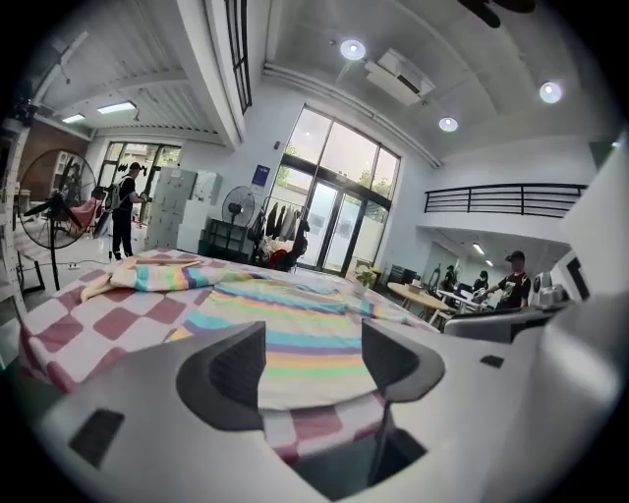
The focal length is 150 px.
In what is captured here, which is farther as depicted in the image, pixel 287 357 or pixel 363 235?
pixel 363 235

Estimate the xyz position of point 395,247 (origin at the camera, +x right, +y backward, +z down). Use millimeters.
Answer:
(2557, -4370, -93)

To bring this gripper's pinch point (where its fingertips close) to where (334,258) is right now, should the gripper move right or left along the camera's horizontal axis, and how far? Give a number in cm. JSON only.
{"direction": "right", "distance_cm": 54.9}

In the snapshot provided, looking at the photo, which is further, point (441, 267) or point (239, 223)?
point (441, 267)

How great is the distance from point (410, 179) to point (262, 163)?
454.1 cm

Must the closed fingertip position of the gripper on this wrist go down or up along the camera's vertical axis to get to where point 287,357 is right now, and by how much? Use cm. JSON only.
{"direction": "down", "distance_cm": 13.7}

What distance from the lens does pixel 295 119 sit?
295.9 cm

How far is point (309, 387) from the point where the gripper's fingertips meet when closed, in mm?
166

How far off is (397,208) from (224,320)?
500.5cm

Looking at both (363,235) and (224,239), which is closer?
(224,239)

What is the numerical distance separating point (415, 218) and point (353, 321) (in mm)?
5377

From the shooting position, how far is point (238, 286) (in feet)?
1.392

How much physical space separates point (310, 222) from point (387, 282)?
2.818 metres

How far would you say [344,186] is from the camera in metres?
3.857

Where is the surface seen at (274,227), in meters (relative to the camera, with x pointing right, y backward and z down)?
(-0.869, -3.104, -0.487)

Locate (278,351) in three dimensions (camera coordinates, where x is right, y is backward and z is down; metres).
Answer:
(-0.066, -0.236, 0.185)

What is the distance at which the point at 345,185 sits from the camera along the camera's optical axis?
3860 millimetres

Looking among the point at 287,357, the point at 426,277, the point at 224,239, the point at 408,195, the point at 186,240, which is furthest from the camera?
the point at 426,277

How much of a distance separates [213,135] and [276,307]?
4002mm

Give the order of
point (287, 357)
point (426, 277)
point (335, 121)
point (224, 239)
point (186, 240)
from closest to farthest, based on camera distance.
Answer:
point (287, 357) < point (186, 240) < point (224, 239) < point (335, 121) < point (426, 277)

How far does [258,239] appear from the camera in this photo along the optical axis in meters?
3.023

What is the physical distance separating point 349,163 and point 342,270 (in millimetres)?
3122

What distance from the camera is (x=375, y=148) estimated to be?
4.016 m

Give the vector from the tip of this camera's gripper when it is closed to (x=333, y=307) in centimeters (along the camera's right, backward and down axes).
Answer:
(5.5, -37.2, 14.4)

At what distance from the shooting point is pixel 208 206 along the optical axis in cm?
239.7

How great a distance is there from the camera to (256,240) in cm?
301.4

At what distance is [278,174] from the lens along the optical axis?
3339 millimetres
